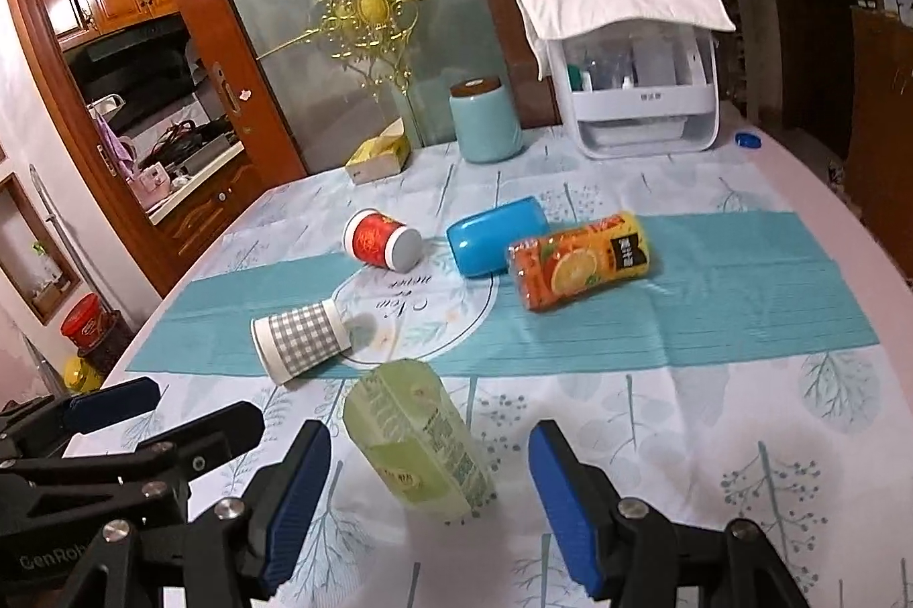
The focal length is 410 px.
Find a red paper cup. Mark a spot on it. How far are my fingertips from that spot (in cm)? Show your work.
Where the fingertips would meet: pixel (432, 433), depth ≈ 12.9 cm
Red paper cup: pixel (373, 238), depth ≈ 46.4 cm
Ahead = object depth - fingertip depth = 46.4 - 12.9 = 33.5 cm
Right of the fingertips ≈ -6.5 cm
Down from the fingertips ≈ -13.1 cm
Distance = √(ahead² + right² + down²) = √(33.5² + (-6.5)² + (-13.1)²) = 36.6 cm
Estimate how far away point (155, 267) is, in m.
1.287
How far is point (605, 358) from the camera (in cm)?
31.2
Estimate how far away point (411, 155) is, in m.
0.797
